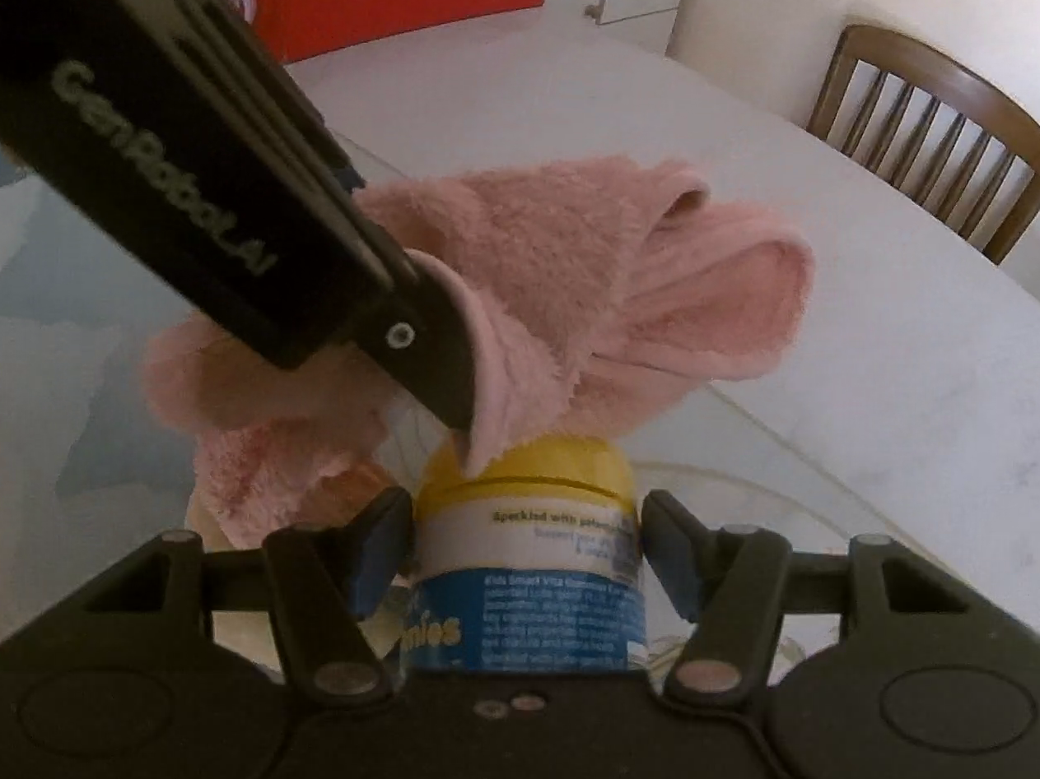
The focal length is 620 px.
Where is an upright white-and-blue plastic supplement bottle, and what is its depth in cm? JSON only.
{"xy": [535, 571], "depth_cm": 11.2}
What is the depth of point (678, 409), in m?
0.243
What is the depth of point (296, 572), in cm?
7.7
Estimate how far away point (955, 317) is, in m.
0.324
